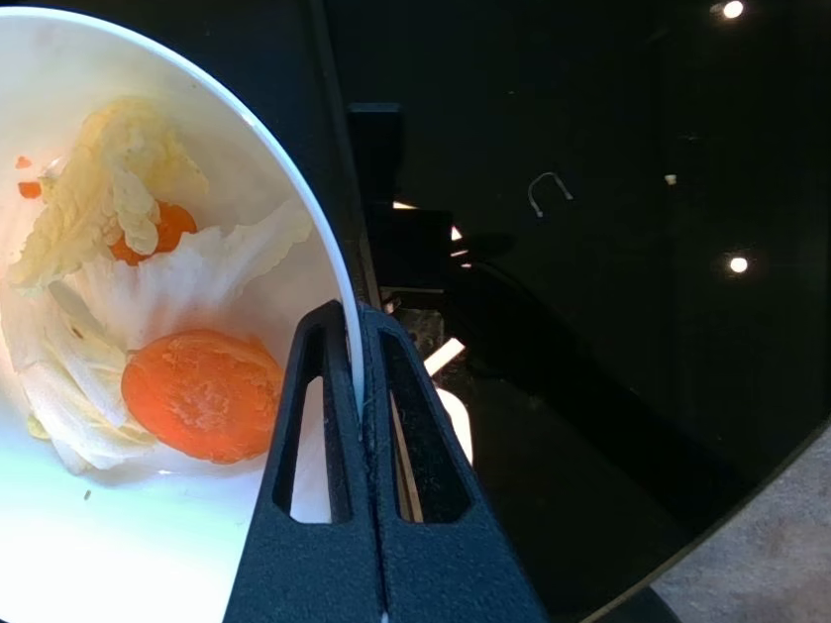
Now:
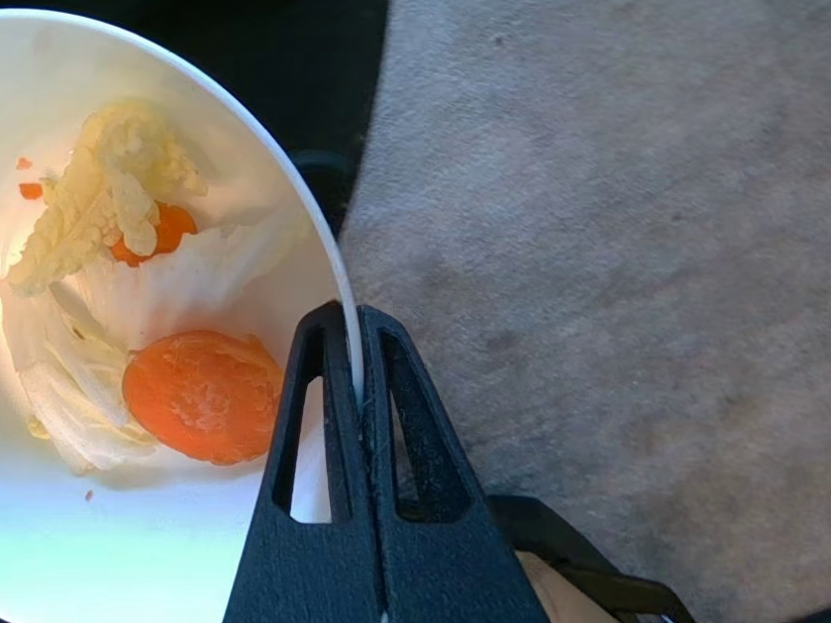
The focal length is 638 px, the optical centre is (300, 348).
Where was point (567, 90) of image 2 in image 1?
hidden
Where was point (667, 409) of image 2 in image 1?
[804, 514]
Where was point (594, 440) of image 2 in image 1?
[718, 533]
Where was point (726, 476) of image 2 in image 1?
out of view
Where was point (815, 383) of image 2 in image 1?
out of view
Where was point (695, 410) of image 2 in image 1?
out of view
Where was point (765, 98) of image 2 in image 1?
out of view
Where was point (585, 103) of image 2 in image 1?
hidden
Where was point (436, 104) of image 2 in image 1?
hidden
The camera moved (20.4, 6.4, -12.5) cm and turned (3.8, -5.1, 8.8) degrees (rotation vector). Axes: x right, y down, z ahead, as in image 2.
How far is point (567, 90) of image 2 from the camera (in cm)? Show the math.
Match in image 1: hidden, so can't triangulate
Estimated depth ≈ 67.2 cm
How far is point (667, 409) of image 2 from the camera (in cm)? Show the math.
Match in image 1: (804, 514)
Lens distortion: small
Without the rotation = (804, 514) rotated by (-3.8, 5.1, -8.8) degrees = (939, 483)
Shift in x = 939 − 667 = 272 px
Pixels from centre = 939 − 300 = 639 px
Depth = (focal length × move right − pixels from centre × move ahead) / shift = (638 × 20.4 − 639 × (-12.5)) / 272 = (13015.2 − (-7987.5)) / 272 = 21002.7 / 272 = 77.2 cm
